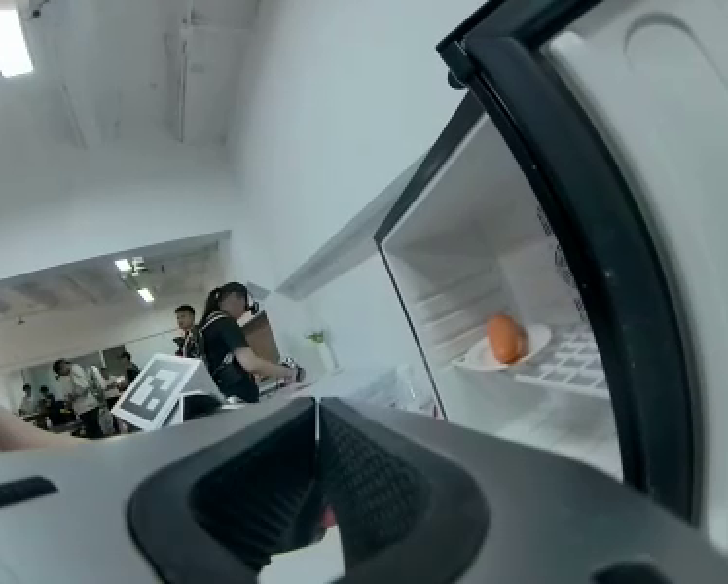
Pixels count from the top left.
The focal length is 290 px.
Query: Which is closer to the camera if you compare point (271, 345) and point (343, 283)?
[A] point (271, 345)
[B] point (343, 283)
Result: [B] point (343, 283)
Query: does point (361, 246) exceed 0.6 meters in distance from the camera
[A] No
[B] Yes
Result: [B] Yes
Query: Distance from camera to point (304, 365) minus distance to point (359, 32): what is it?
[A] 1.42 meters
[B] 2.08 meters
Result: [A] 1.42 meters
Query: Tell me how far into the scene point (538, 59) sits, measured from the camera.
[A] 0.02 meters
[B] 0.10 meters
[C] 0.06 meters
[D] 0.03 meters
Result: [B] 0.10 meters
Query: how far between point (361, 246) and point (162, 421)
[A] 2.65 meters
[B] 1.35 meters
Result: [B] 1.35 meters
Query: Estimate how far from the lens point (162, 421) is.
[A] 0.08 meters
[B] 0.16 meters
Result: [B] 0.16 meters
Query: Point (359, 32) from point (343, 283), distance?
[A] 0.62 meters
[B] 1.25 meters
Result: [B] 1.25 meters
